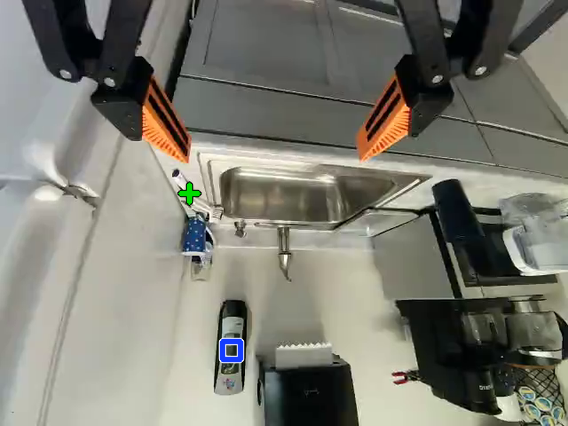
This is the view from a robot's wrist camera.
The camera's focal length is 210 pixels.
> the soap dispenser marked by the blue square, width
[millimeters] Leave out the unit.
105
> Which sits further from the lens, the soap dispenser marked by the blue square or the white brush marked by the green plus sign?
soap dispenser
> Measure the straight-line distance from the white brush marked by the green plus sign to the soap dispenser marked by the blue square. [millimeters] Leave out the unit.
579
